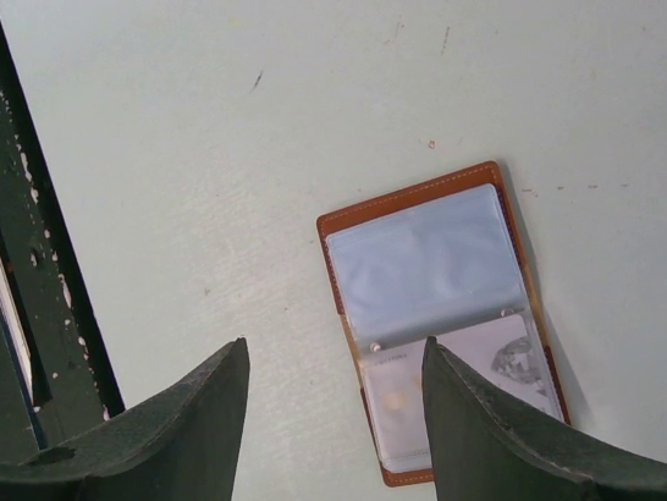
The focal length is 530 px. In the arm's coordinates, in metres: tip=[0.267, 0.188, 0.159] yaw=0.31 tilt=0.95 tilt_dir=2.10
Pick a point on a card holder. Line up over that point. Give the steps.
Card holder: pixel (423, 249)
Going straight down, the gripper lands at: (410, 332)
Gap right in the picture ≈ 0.007 m
Gap up in the picture ≈ 0.043 m
Picture right, in the arm's axes = (cos(yaw), sin(yaw)) = (cos(0.31), sin(0.31)) = (0.952, 0.305)
Picture up, in the arm's axes = (-sin(yaw), cos(yaw)) = (-0.305, 0.952)
Move = gap right · picture right + gap up · picture up = 0.007 · (0.952, 0.305) + 0.043 · (-0.305, 0.952) = (-0.006, 0.043) m
Target = tip + move = (0.267, 0.188) + (-0.006, 0.043) = (0.261, 0.231) m
Length of the move = √((-0.006)² + 0.043²) = 0.043 m
Lined up before moving (within 0.02 m)? 0.043 ≥ 0.02, so no
